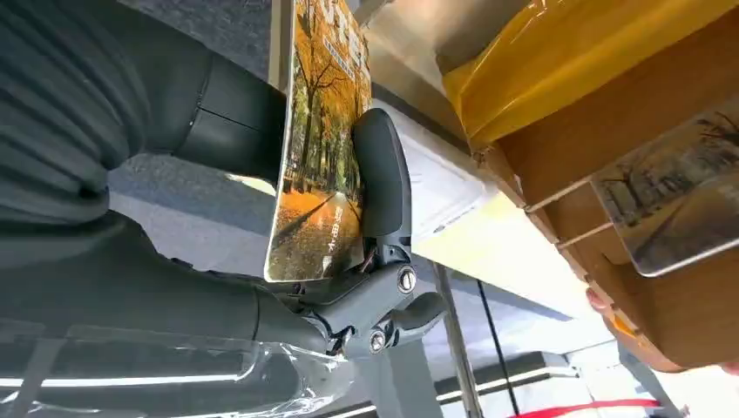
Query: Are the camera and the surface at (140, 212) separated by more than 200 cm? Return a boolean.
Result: false
